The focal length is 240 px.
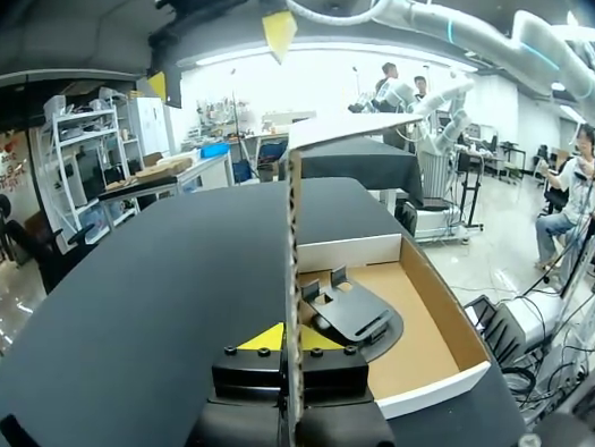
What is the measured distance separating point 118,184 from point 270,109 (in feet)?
11.796

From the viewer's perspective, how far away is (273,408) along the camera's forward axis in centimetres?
5.6

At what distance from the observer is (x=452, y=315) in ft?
0.537

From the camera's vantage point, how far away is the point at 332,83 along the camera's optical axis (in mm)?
4004

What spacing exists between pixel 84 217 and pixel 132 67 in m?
2.856

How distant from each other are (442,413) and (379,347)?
8.4 cm

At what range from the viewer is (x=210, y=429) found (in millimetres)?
44

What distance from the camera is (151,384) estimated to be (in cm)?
15.5

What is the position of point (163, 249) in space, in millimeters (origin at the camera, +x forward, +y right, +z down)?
(404, -255, 45)

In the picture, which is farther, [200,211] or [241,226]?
[200,211]

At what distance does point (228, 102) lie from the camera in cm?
425.2

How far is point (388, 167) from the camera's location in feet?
3.804

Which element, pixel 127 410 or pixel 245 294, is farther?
pixel 245 294

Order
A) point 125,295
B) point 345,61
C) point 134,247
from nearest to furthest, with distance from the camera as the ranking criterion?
point 125,295 < point 134,247 < point 345,61

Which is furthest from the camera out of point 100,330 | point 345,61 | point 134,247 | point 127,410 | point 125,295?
point 345,61

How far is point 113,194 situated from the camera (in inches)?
50.12

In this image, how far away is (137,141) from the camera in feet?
9.764

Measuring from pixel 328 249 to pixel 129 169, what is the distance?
12.552 feet

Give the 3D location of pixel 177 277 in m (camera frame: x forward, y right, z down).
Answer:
(0.318, -0.179, 0.078)

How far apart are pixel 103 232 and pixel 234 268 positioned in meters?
3.134

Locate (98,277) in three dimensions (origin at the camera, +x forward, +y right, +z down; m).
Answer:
(0.325, -0.375, 0.093)

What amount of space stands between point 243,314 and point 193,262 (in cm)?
15.6
